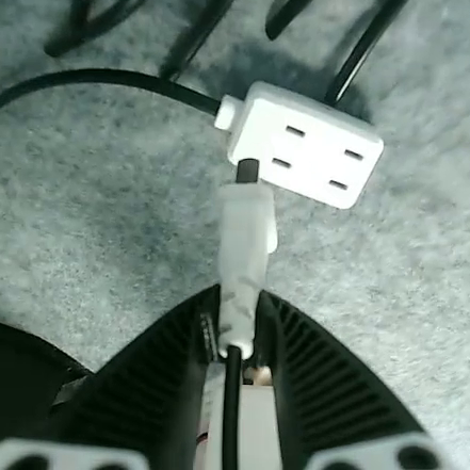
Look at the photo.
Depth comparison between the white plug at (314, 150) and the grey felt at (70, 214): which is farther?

The grey felt

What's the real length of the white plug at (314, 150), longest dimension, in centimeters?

5.7 centimeters

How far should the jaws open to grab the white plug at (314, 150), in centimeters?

3.2 centimeters

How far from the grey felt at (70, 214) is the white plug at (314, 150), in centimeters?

10.8 centimeters

